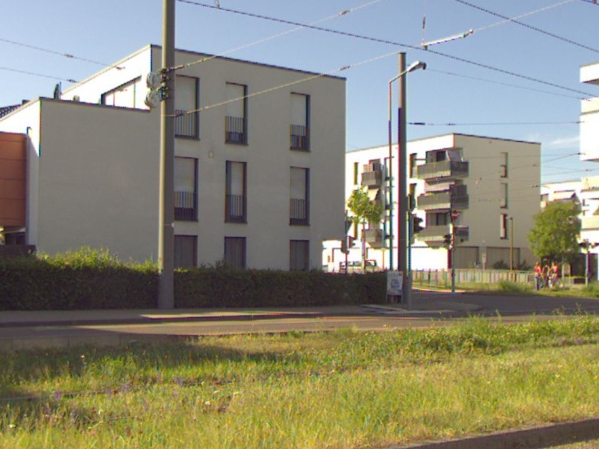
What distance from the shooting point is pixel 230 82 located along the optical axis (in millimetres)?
31239

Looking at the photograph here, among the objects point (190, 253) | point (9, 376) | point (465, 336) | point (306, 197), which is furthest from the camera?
point (306, 197)

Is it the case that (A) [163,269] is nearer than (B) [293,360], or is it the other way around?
(B) [293,360]

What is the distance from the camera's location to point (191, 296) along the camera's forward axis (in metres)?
25.2

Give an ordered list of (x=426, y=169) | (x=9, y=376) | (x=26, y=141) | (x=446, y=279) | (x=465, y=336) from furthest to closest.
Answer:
(x=426, y=169) > (x=446, y=279) > (x=26, y=141) > (x=465, y=336) > (x=9, y=376)

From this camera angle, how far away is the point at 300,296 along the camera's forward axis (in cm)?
2809

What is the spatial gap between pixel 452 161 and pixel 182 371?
69726mm

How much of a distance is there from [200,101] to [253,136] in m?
2.74

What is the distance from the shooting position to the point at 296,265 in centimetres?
2790

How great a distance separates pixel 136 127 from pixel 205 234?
4.74 meters

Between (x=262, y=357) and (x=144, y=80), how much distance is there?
47.2 ft

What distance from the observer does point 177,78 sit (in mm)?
29739

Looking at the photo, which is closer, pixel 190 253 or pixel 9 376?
pixel 9 376

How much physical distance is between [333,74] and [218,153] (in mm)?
6943

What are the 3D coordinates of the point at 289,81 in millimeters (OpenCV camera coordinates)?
(-488, -5574, 33076)

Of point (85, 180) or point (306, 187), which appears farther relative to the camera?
point (306, 187)

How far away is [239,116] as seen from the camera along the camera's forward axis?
103 ft

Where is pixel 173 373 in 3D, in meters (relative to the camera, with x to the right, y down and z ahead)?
(-1.60, 1.80, 9.94)

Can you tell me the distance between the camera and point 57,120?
86.4 ft

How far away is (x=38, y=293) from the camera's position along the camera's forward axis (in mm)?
21898

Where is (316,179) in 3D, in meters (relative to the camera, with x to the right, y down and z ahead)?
(0.60, -1.79, 33.86)

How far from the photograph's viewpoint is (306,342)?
41.3 ft

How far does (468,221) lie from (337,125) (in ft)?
154
